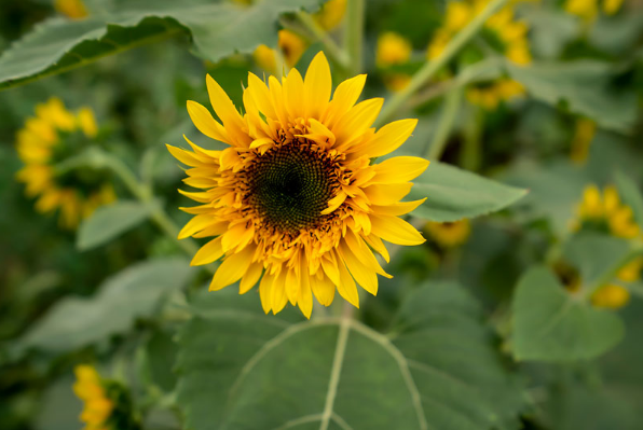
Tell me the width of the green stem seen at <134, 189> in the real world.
1.0 centimeters
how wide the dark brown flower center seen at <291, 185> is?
4.6 centimeters
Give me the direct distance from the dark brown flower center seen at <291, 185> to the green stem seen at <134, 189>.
21.4 centimeters
